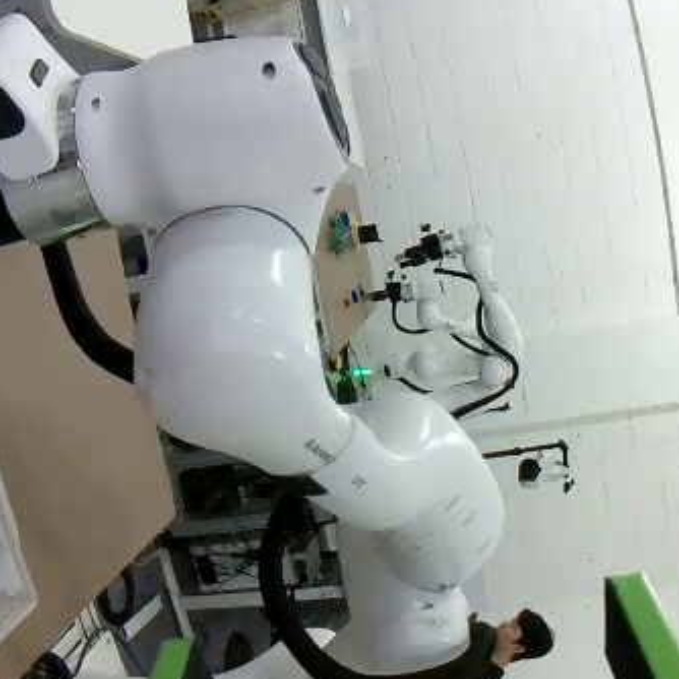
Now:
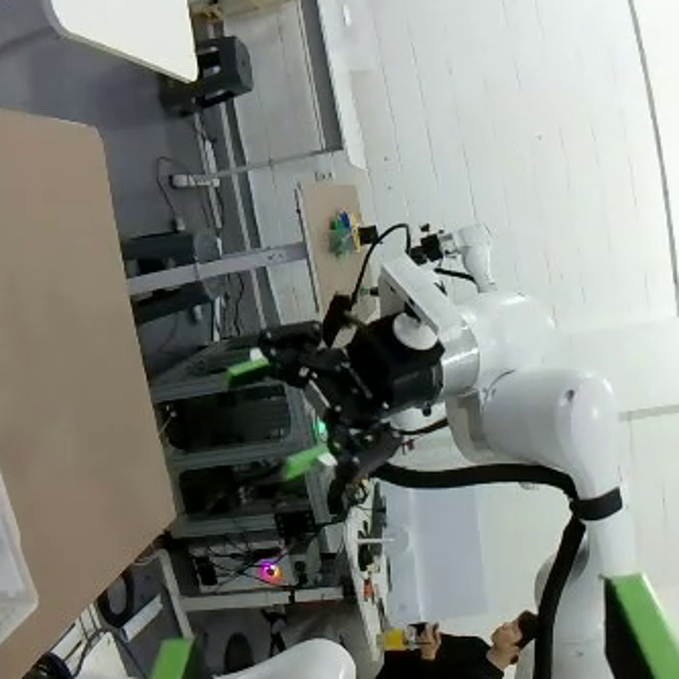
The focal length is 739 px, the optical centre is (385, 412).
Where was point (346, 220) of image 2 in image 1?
[346, 219]
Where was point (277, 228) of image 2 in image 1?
hidden
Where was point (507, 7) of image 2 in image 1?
[506, 5]
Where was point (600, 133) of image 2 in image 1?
[600, 131]
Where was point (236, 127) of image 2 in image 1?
hidden
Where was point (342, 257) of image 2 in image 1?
[342, 255]
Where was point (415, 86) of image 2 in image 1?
[415, 85]
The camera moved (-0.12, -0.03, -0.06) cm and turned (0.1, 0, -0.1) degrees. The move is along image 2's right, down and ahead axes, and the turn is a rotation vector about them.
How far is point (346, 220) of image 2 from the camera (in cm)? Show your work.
Same point in image 1: (346, 219)
Lens distortion: small
Without the rotation = (346, 219) rotated by (-0.1, 0, 0.1) degrees = (346, 220)
Parallax in x = 346 − 346 = 0 px, too small to triangulate
Estimated depth ≈ 276.3 cm
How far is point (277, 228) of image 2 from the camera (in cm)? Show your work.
Same point in image 1: hidden, so can't triangulate
Estimated depth ≈ 445.1 cm
